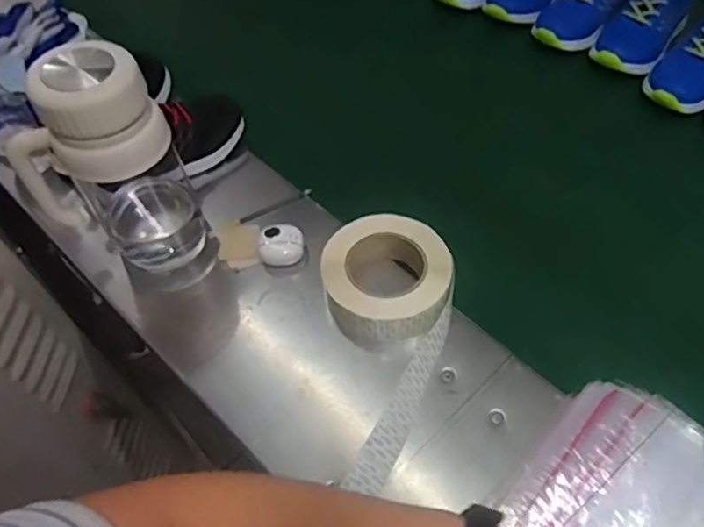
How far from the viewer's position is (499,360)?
1.785 ft

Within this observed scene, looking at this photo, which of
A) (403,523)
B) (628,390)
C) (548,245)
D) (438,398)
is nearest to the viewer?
(403,523)

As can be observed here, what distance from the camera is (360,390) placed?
20.99 inches

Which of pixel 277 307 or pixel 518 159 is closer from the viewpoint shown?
pixel 277 307

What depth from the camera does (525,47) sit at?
3.025ft

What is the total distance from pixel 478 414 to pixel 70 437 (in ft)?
1.730

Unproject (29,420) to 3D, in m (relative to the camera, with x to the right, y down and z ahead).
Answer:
(-0.367, 0.182, 0.672)

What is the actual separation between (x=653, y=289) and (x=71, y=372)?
826mm

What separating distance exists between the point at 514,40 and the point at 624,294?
44.0cm

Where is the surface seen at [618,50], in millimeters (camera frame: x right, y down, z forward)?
(384, -305, 820)

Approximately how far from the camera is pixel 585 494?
416mm

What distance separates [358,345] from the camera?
571mm

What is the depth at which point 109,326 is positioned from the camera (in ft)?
3.890

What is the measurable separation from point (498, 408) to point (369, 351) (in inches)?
5.39

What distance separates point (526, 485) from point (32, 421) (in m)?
0.561

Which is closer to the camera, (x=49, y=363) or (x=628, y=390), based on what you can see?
(x=628, y=390)

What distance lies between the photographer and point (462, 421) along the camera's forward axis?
514 millimetres

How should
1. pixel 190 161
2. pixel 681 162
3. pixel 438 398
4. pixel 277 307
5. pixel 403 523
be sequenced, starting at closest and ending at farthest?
pixel 403 523, pixel 438 398, pixel 277 307, pixel 190 161, pixel 681 162

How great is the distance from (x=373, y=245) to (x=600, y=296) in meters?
0.455

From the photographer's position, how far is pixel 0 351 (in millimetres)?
630

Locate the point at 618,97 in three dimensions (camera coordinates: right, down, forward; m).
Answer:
(0.399, -0.246, 0.846)

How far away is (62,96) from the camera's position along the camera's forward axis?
0.482 metres

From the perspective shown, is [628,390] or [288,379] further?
[288,379]
